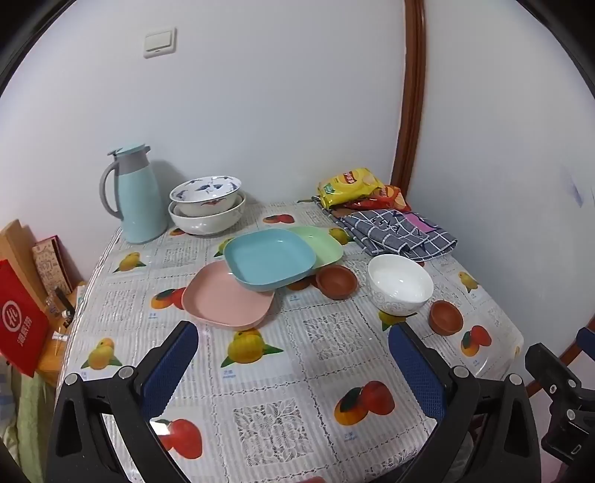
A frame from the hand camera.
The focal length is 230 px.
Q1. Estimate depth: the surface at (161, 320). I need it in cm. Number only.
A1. 31.7

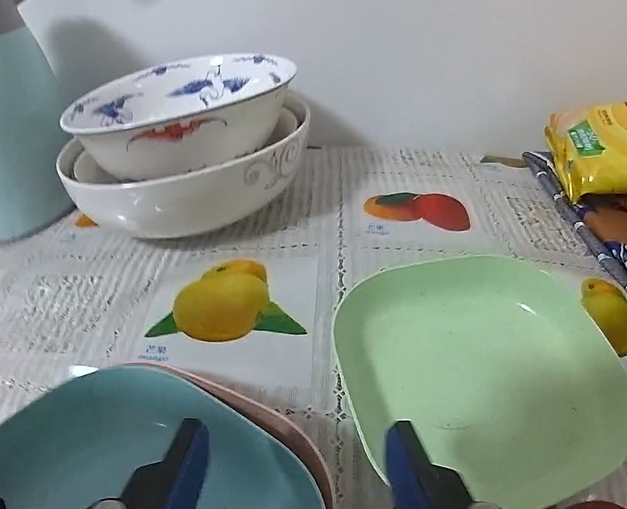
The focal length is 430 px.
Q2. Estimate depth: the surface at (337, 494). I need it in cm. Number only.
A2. 15.7

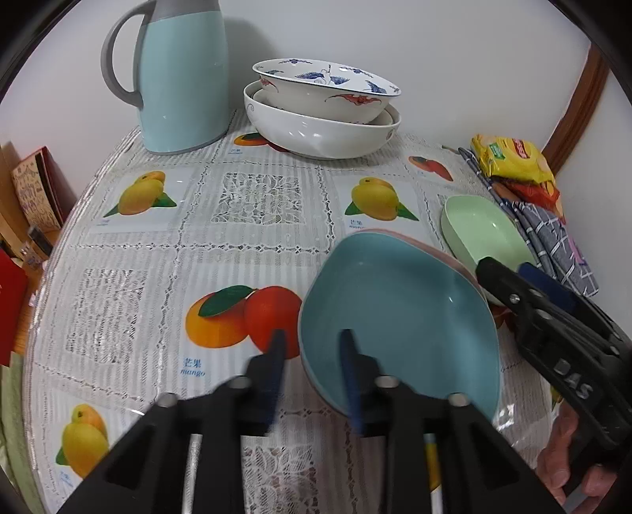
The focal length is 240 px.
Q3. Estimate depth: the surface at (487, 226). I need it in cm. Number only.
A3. 26.6

